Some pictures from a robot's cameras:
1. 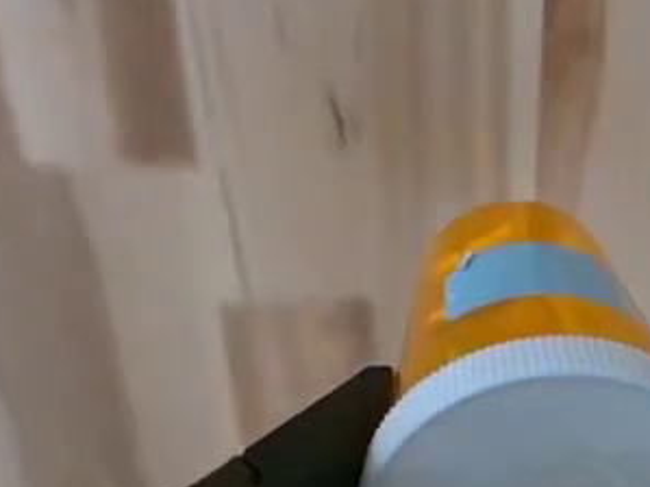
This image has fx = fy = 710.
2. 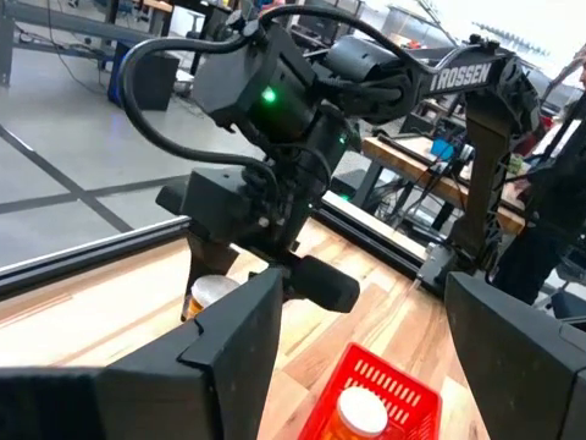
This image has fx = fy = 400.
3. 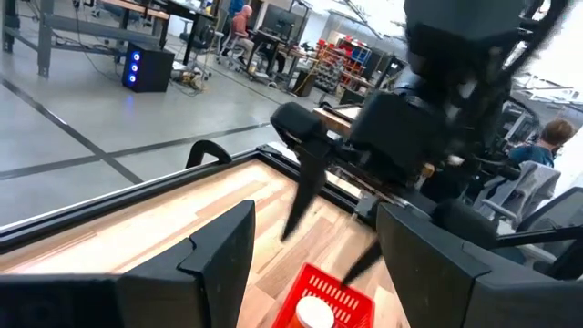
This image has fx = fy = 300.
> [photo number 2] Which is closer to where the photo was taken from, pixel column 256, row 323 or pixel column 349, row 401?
pixel column 256, row 323
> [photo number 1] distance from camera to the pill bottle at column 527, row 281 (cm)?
9.0
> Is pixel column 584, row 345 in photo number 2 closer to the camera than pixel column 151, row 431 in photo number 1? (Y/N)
Y.
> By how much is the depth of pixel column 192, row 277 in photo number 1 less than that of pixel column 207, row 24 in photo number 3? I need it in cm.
393.9
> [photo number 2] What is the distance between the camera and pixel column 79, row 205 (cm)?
210.0
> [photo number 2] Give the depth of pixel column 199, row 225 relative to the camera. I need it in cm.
33.5
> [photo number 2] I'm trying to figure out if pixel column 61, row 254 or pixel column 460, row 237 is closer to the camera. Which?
pixel column 61, row 254
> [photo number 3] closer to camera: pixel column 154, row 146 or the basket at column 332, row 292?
basket at column 332, row 292
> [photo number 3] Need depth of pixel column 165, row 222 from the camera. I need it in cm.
47.7
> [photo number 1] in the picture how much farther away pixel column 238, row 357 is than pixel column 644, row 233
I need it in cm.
3.0
